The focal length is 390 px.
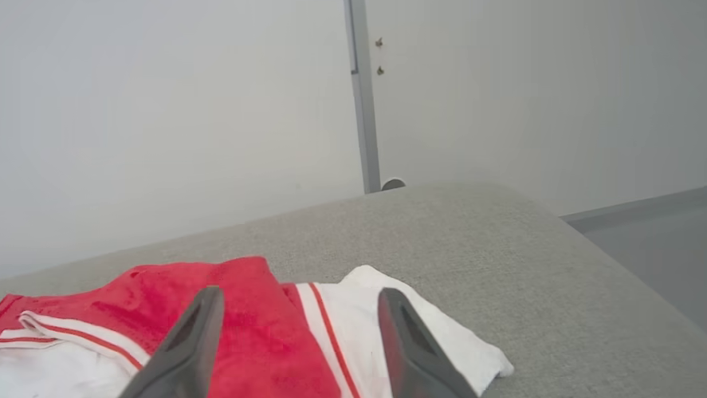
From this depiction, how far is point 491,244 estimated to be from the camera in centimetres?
35.0

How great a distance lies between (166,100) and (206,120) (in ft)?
0.184

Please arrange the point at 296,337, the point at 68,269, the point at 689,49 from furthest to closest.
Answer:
the point at 689,49 > the point at 68,269 > the point at 296,337

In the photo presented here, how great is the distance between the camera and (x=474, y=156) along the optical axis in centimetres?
72.8

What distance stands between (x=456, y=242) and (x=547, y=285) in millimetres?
80

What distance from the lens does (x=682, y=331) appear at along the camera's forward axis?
25.3cm

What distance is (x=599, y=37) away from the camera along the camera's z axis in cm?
69.4

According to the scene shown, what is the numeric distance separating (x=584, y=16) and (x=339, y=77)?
0.390 metres

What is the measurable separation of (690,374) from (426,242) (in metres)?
0.189

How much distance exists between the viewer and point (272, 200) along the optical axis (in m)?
0.619

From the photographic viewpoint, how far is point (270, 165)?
59.4cm

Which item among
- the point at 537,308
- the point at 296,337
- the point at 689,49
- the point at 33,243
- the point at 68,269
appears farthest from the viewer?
the point at 689,49

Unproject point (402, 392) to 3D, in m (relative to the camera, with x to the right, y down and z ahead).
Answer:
(0.011, 0.042, 0.083)

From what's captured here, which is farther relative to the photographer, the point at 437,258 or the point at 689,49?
the point at 689,49

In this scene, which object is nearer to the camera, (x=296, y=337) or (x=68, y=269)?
(x=296, y=337)

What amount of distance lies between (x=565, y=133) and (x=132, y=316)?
2.438 ft

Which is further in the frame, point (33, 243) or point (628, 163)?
point (628, 163)

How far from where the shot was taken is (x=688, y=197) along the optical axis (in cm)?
87.8

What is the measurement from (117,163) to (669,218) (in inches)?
41.27

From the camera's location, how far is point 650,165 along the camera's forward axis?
82.3 centimetres

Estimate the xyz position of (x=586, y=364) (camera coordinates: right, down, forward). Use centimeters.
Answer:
(13.4, 9.6, 23.3)

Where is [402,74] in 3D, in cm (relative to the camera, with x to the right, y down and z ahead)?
(7.0, -18.4, 64.1)

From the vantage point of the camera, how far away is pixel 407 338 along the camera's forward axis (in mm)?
88
